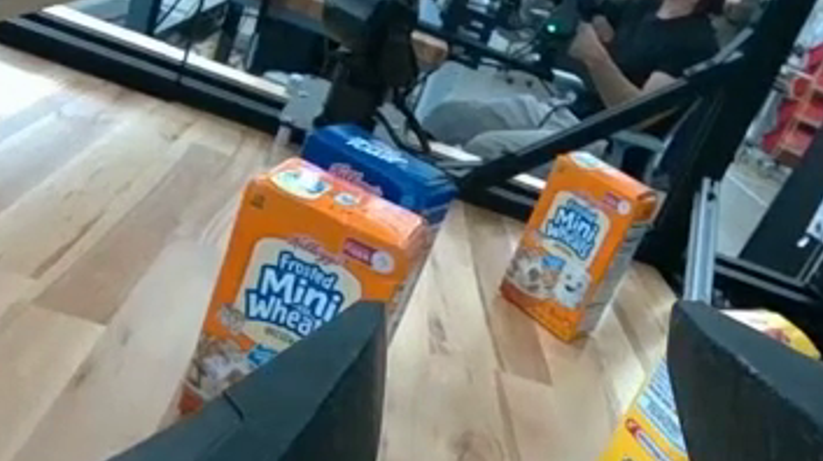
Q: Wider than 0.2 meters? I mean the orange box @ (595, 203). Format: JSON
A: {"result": false}
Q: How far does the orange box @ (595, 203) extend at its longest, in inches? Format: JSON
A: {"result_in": 5.2}
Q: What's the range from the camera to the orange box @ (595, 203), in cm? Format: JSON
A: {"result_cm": 55.3}
